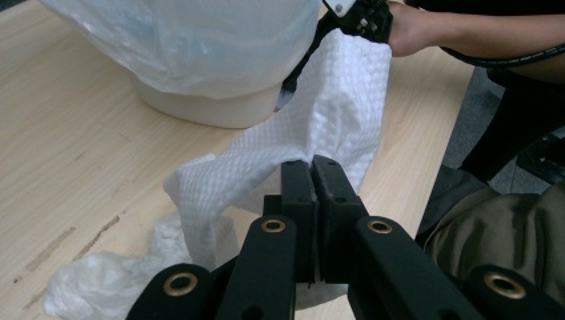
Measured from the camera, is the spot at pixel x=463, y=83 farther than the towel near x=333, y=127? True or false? true
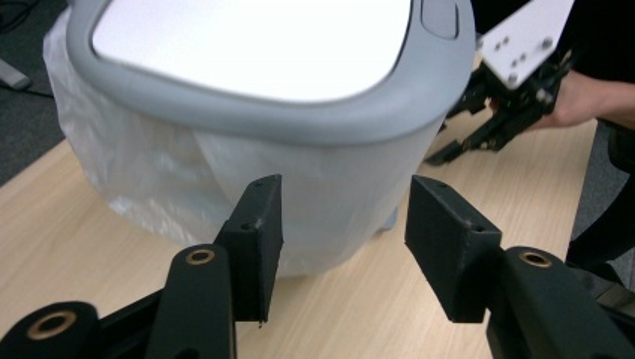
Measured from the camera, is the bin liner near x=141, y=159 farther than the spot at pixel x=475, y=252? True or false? true
